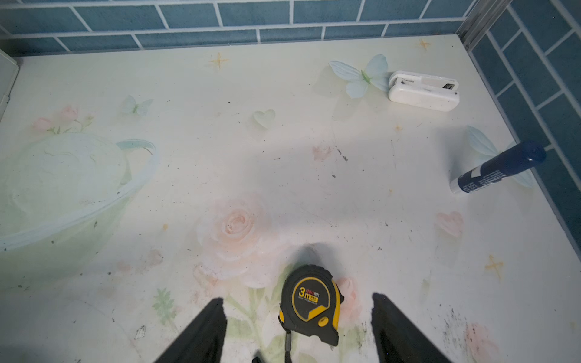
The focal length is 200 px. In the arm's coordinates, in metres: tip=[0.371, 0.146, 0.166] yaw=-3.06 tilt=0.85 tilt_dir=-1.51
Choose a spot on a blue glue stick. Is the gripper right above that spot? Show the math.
Blue glue stick: pixel (525, 155)
Spot straight below the gripper: (292, 290)
Error right in the picture ≈ 0.236 m
Error up in the picture ≈ 0.120 m
Picture right, in the arm's axes = (cos(yaw), sin(yaw)) = (cos(-3.06), sin(-3.06)) = (-0.997, -0.082)
Picture up, in the arm's axes = (-sin(yaw), cos(yaw)) = (0.082, -0.997)
Move = error right × picture right + error up × picture up = 0.236 × (-0.997, -0.082) + 0.120 × (0.082, -0.997) = (-0.225, -0.139) m
New position = tip + move = (0.371, 0.146) + (-0.225, -0.139) = (0.146, 0.007) m
Length of the move = √((-0.225)² + (-0.139)²) = 0.264 m
Lined up (within 0.02 m)? 0.264 ≥ 0.02, so no
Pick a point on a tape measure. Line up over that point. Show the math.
Tape measure: pixel (311, 298)
Spot straight below the gripper: (292, 290)
Error right in the picture ≈ 0.021 m
Error up in the picture ≈ -0.007 m
Picture right, in the arm's axes = (cos(yaw), sin(yaw)) = (cos(-3.06), sin(-3.06)) = (-0.997, -0.082)
Picture up, in the arm's axes = (-sin(yaw), cos(yaw)) = (0.082, -0.997)
Move = error right × picture right + error up × picture up = 0.021 × (-0.997, -0.082) + (-0.007) × (0.082, -0.997) = (-0.022, 0.005) m
New position = tip + move = (0.371, 0.146) + (-0.022, 0.005) = (0.349, 0.151) m
Length of the move = √((-0.022)² + 0.005²) = 0.023 m
Lined up already (within 0.02 m)? 0.023 ≥ 0.02, so no
